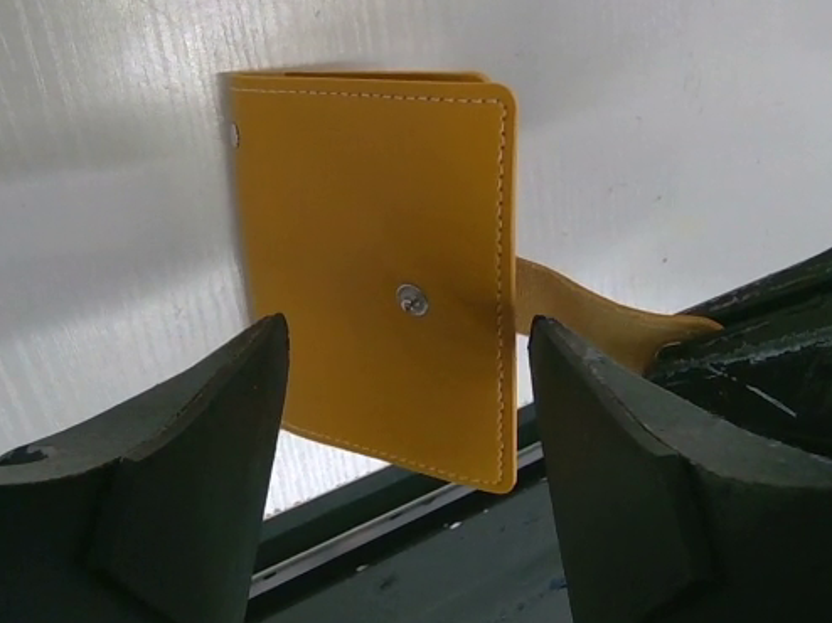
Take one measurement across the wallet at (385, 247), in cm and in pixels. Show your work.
Real span ~ 11.0 cm
Edges: (231, 74), (516, 393)
Span in the image = sqrt((516 - 231)**2 + (393 - 74)**2) = 428 px
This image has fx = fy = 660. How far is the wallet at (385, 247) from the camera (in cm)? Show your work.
Distance = focal length * real span / span in the image = 660 * 11.0 / 428 = 17.0 cm
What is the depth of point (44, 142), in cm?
16.0
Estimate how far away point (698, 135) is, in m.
0.27
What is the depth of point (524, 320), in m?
0.17
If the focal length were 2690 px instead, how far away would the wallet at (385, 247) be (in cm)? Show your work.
Distance = focal length * real span / span in the image = 2690 * 11.0 / 428 = 69.1 cm
